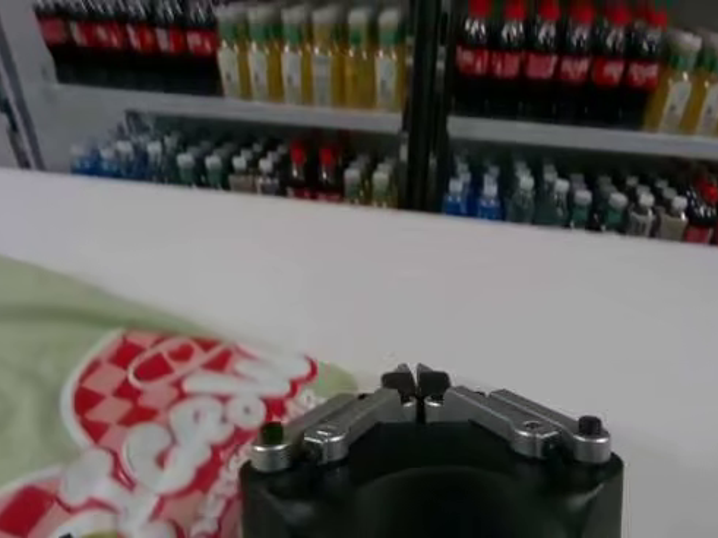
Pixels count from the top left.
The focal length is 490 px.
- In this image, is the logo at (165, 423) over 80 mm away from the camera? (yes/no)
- Yes.
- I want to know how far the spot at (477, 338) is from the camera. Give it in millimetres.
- 283 mm.
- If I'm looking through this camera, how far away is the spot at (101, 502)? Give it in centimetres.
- 16.4 cm.
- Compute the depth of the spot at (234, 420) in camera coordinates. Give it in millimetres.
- 200 mm.
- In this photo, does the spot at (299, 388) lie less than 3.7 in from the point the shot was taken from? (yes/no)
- No.
